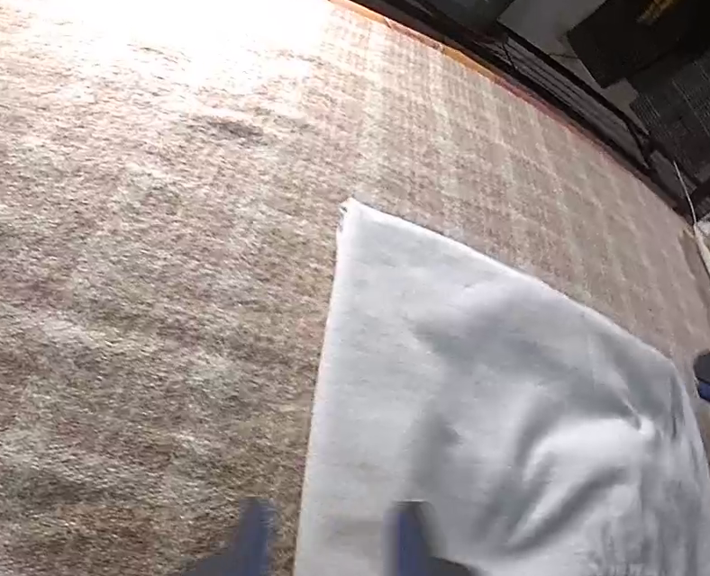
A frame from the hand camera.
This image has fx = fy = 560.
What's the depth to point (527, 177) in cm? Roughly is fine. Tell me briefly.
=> Approximately 36 centimetres.
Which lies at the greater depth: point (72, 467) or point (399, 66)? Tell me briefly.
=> That would be point (399, 66).
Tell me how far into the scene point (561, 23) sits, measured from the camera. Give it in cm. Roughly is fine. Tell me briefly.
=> About 125 centimetres.
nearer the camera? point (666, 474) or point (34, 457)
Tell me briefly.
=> It's point (34, 457).
